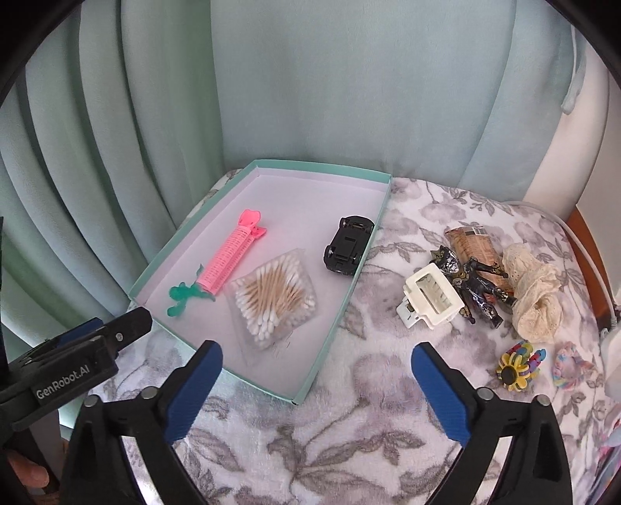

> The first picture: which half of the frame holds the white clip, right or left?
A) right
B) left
A)
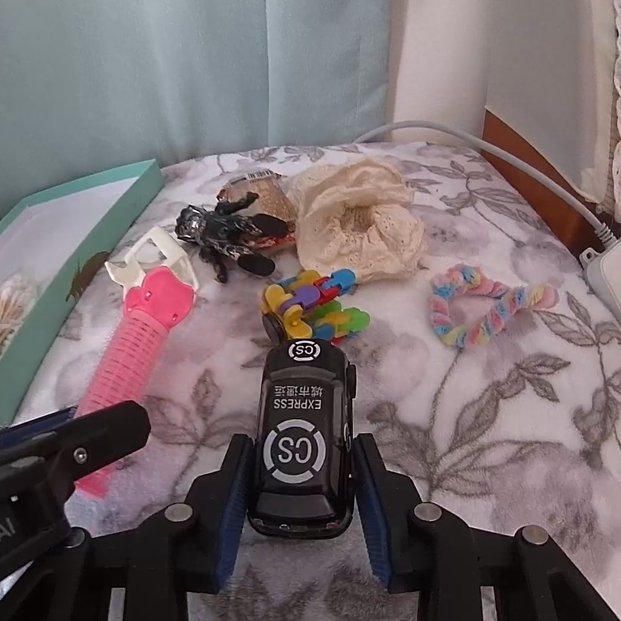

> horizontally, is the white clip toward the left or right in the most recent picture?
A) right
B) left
B)
